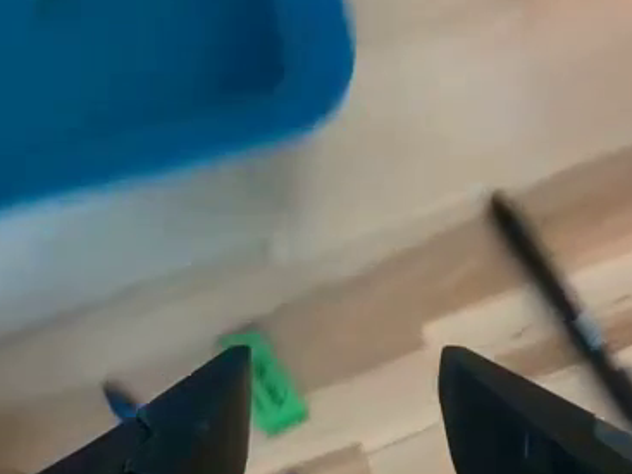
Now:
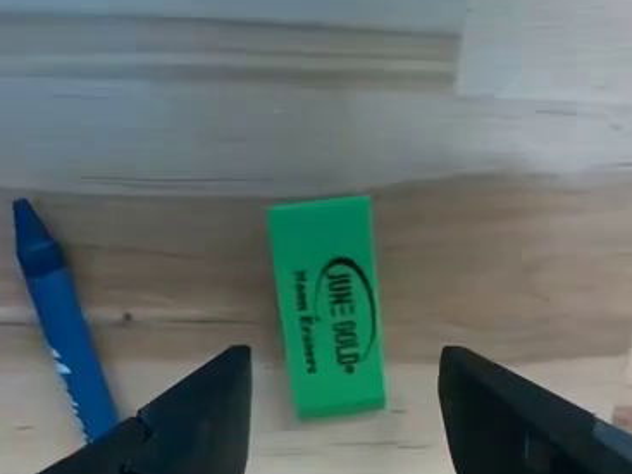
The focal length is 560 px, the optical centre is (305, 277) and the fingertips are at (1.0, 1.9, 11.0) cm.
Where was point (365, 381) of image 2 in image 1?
[291, 408]
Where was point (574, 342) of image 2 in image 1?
[390, 349]
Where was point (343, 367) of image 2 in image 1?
[277, 405]
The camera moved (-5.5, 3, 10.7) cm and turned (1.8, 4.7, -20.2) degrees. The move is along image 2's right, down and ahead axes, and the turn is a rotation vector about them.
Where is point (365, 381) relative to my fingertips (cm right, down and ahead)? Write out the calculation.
Match in image 1: (291, 408)
Lens distortion: small
Without the rotation = (291, 408) rotated by (-1.8, -4.7, 20.2) degrees = (197, 406)
Shift in x = 197 − 365 = -168 px
Pixels from centre = 197 − 305 = -108 px
Depth = (focal length × move right − pixels from centre × move ahead) ÷ shift = (560 × (-5.5) − (-108) × 10.7) ÷ (-168) = (-3080 − (-1155.6)) ÷ (-168) = -1924.4 ÷ (-168) = 11.5 cm
Right of the camera = (x − centre x) × depth ÷ focal length = (365 − 305) × 11.5 ÷ 560 = 1.2 cm
Down from the camera = (y − centre y) × depth ÷ focal length = (381 − 277) × 11.5 ÷ 560 = 2.1 cm
From the fingertips = (right, down, depth) − fingertips = (1.2, 2.1, 11.5) − (1.0, 1.9, 11.0) = (0.2, 0.2, 0.5) cm
Between the fingers? yes
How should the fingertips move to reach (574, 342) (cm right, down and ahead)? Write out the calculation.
Match in image 1: (390, 349)
Lens distortion: small
Without the rotation = (390, 349) rotated by (-1.8, -4.7, 20.2) degrees = (312, 383)
Shift in x = 312 − 574 = -262 px
Pixels from centre = 312 − 305 = 7 px
Depth = (focal length × move right − pixels from centre × move ahead) ÷ shift = (560 × (-5.5) − 7 × 10.7) ÷ (-262) = (-3080 − 74.9) ÷ (-262) = -3154.9 ÷ (-262) = 12.0 cm
Right of the camera = (x − centre x) × depth ÷ focal length = (574 − 305) × 12.0 ÷ 560 = 5.8 cm
Down from the camera = (y − centre y) × depth ÷ focal length = (342 − 277) × 12.0 ÷ 560 = 1.4 cm
From the fingertips = (right, down, depth) − fingertips = (5.8, 1.4, 12.0) − (1.0, 1.9, 11.0) = (4.8, -0.5, 1.0) cm
Between the fingers? maybe
